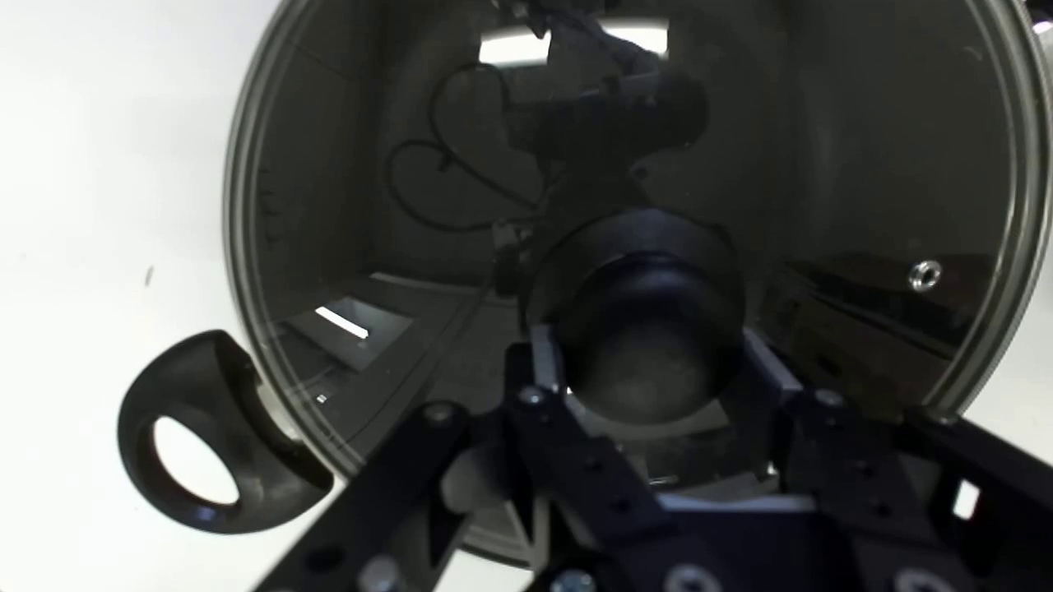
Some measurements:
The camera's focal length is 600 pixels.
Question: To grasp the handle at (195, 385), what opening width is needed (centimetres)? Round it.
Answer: 5 cm

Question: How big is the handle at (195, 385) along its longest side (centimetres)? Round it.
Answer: 8 cm

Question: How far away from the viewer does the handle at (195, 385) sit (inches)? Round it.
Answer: 9 in

